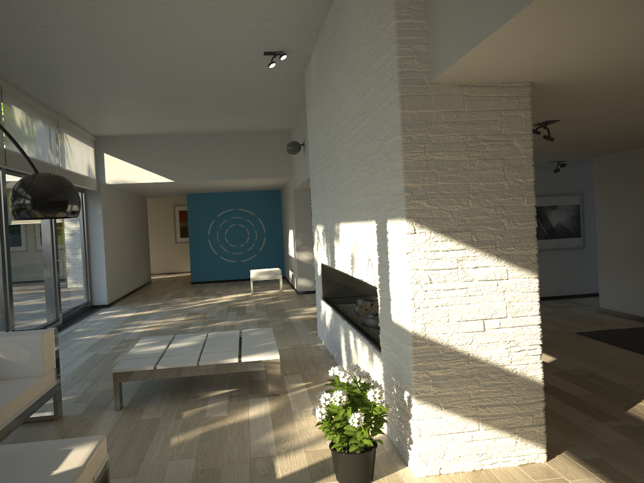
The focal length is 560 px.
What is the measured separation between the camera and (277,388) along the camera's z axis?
423 centimetres

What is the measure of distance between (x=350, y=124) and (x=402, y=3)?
1277 millimetres

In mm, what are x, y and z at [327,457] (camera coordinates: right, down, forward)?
(29, 1228, 3068)

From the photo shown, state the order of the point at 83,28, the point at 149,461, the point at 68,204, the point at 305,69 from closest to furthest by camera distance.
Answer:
the point at 68,204
the point at 149,461
the point at 83,28
the point at 305,69

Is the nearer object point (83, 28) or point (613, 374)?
point (613, 374)

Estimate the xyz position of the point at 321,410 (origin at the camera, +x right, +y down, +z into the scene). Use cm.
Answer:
(0, 84, 268)

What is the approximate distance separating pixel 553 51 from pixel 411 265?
1.14 metres

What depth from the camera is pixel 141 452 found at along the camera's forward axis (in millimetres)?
3272

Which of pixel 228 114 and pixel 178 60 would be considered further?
pixel 228 114

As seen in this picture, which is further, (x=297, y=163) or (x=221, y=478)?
(x=297, y=163)

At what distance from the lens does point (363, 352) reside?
153 inches

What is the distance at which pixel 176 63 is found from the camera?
585 centimetres

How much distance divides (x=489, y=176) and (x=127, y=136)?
8495 mm

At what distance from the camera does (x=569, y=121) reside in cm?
412

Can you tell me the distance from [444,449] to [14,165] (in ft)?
18.8

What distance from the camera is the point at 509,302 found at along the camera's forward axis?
2838 millimetres

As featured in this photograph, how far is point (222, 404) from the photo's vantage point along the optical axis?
13.5 ft

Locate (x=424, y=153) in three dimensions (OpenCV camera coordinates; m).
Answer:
(0.51, -0.40, 2.76)

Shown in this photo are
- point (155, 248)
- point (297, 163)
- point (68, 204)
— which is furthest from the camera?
point (155, 248)

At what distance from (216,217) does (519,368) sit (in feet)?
37.4

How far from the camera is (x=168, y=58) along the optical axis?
18.6 ft

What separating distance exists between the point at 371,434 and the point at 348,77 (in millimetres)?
2408

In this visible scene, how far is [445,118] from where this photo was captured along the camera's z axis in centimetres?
277
